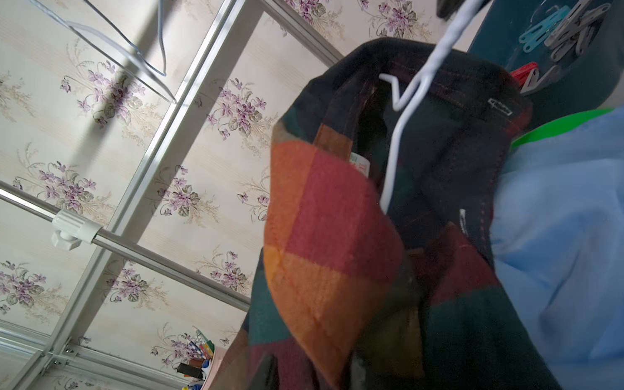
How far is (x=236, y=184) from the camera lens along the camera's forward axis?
2.012 feet

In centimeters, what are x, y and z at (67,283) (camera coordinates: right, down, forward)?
(-52.1, 17.7, 59.9)

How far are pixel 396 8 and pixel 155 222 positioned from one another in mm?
649

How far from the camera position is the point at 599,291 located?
0.109 metres

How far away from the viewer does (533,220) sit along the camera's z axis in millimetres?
142

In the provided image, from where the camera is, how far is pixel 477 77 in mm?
174

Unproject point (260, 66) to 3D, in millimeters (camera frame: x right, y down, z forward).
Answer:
(-103, -237, 567)

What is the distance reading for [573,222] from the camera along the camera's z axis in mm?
127

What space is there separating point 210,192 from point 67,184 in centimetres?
26.7

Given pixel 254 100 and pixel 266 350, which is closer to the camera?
pixel 266 350

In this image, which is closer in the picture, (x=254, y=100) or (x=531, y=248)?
(x=531, y=248)

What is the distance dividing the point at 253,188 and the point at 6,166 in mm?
452

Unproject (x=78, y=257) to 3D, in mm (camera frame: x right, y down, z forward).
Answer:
(-489, 123, 590)

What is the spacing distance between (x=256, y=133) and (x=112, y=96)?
270 mm

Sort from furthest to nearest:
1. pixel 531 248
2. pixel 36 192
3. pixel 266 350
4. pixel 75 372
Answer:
pixel 75 372 → pixel 36 192 → pixel 531 248 → pixel 266 350

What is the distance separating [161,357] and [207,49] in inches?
26.24

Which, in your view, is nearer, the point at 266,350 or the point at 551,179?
the point at 266,350

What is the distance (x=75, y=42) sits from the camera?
507 millimetres

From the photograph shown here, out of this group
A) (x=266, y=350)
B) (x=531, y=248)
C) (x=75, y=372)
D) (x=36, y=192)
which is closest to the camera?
(x=266, y=350)

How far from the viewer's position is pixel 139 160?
571mm

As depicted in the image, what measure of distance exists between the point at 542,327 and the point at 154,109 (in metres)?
0.629

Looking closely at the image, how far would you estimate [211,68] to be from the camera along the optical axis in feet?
1.813

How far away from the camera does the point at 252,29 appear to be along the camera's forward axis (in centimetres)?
55.0
